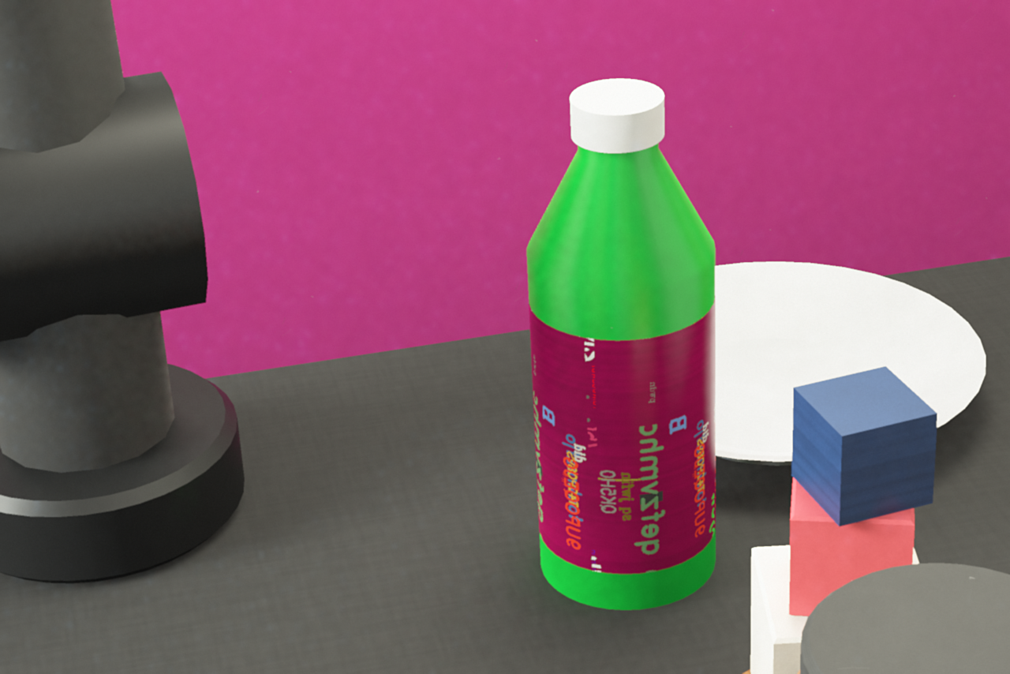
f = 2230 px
- the spot at (x=11, y=503) observed depth: 0.786 m
- the block at (x=863, y=445) depth estimate: 0.581 m
- depth at the spot at (x=131, y=395): 0.797 m
- estimated depth of the bottle at (x=623, y=364): 0.724 m
